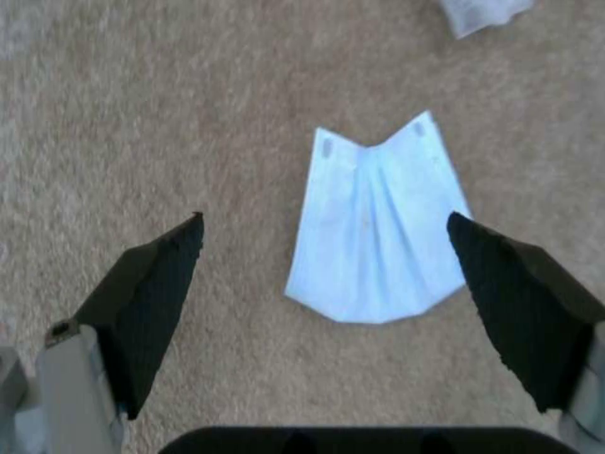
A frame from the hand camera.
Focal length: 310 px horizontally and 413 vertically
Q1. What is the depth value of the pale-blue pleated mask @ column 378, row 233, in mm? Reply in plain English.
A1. Along the camera's viewing axis, the pale-blue pleated mask @ column 378, row 233 is 173 mm out.

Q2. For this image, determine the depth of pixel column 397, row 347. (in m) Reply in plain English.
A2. The distance from the camera to pixel column 397, row 347 is 0.174 m.

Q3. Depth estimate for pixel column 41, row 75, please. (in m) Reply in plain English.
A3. In this image, the depth of pixel column 41, row 75 is roughly 0.192 m.

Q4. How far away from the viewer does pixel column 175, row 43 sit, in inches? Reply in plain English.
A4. Pixel column 175, row 43 lies at roughly 7.4 in from the camera.

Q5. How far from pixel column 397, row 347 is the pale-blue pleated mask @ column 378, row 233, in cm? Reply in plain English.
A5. The 3D distance between the pale-blue pleated mask @ column 378, row 233 and pixel column 397, row 347 comes to 5.0 cm.

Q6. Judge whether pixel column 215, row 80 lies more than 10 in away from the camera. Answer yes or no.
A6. No

